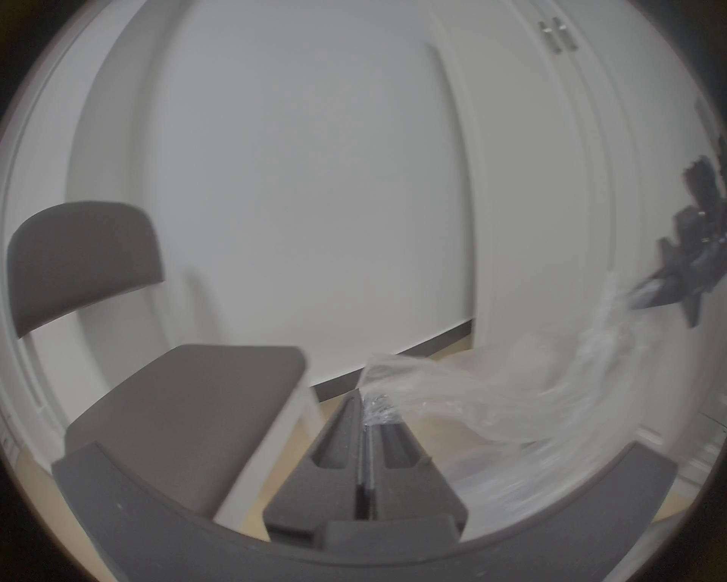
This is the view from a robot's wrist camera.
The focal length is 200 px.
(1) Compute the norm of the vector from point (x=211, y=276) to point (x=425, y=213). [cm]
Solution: approx. 77.6 cm
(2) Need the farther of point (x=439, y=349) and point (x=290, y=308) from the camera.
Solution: point (x=439, y=349)
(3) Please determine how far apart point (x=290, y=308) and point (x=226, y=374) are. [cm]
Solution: approx. 38.2 cm
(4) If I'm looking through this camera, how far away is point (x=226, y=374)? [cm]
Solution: approx. 23.5 cm
